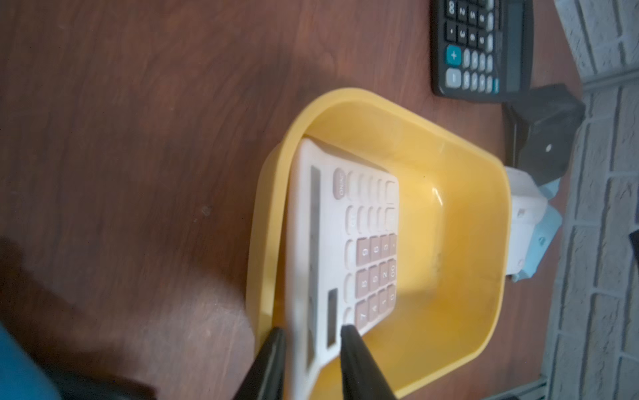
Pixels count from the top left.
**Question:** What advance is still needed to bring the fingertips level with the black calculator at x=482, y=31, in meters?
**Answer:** 0.240 meters.

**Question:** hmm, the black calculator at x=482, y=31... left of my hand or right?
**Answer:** Right.

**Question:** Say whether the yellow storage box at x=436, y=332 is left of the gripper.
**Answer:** No.

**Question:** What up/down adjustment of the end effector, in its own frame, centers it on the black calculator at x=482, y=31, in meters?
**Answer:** Up 0.138 meters.

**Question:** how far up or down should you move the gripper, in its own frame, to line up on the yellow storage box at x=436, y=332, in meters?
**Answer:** Down 0.100 meters.

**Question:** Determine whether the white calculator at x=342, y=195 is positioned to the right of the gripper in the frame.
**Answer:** Yes.

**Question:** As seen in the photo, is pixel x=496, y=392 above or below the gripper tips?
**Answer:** Below.

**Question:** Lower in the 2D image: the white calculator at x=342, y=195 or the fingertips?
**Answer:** The fingertips.

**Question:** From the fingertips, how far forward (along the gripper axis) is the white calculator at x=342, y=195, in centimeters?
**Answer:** 4.5 centimeters.

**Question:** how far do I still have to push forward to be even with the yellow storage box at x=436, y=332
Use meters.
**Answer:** 0.071 meters.

